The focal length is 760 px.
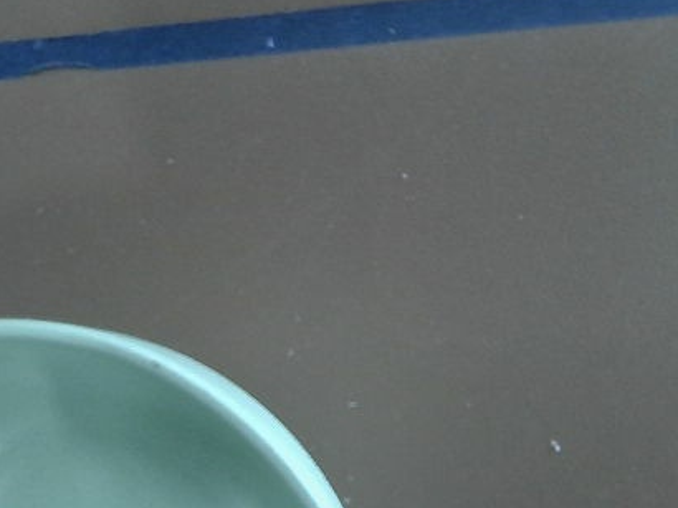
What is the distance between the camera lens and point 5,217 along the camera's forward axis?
0.635ft

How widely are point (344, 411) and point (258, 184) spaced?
0.194ft

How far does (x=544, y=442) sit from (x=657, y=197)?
0.063m

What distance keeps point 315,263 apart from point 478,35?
0.067 m

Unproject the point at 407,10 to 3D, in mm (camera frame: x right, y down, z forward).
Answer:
(16, -59, 184)

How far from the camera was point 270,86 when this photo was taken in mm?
187

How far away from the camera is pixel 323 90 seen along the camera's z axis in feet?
0.610

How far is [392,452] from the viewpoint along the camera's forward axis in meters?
0.185

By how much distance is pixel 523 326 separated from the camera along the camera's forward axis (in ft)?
0.599

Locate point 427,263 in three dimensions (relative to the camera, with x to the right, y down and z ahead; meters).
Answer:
(0.021, 0.002, 0.184)

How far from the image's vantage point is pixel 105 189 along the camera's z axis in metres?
0.191

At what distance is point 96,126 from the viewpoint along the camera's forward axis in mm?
191

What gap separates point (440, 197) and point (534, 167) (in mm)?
23

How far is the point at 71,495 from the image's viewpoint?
0.602ft

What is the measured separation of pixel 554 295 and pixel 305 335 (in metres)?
0.060

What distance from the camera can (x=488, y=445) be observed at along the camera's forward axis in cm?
18.3

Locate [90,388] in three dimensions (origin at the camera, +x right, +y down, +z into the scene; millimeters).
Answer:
(-58, 31, 176)
